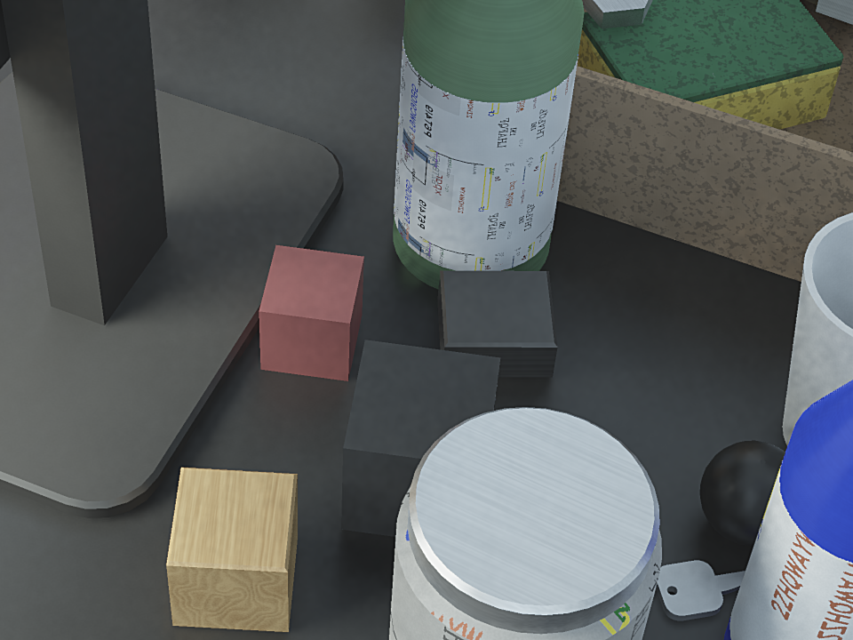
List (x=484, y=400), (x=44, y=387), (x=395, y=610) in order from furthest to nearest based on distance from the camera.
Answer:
1. (x=44, y=387)
2. (x=484, y=400)
3. (x=395, y=610)

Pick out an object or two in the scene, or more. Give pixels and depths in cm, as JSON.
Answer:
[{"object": "block", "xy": [233, 549], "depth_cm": 63.4}]

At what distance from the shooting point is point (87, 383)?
28.34 inches

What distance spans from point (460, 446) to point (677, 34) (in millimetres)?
316

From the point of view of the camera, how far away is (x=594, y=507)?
57.2 centimetres

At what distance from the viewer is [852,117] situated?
2.807 feet

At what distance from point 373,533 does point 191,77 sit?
0.887 ft

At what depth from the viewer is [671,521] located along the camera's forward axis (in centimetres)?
70.3

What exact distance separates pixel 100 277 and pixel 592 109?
0.713 ft

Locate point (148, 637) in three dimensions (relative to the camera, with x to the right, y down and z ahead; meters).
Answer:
(-0.101, 0.115, 0.658)

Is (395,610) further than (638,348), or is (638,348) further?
(638,348)

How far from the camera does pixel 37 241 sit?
2.521ft

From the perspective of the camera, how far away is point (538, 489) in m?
0.57

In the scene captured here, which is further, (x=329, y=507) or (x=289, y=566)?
(x=329, y=507)

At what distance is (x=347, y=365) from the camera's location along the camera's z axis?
0.73 meters

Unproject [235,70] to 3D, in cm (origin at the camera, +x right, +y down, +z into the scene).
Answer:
(-9.1, -11.8, 86.0)

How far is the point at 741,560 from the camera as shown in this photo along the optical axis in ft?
2.27

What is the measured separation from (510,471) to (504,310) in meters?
0.17
